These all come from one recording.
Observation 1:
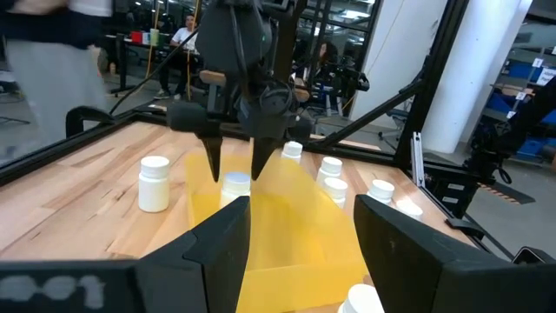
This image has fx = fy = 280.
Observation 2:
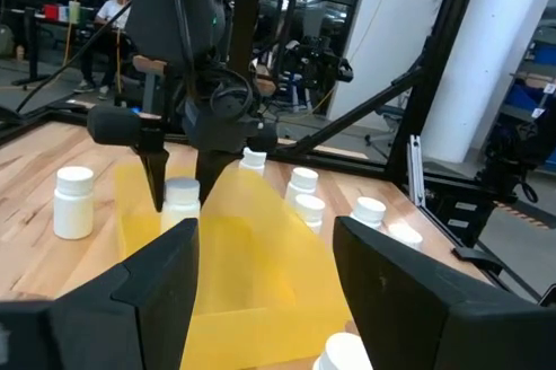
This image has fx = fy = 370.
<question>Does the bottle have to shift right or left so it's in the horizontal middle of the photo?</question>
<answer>right</answer>
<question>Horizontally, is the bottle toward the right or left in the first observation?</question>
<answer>left</answer>
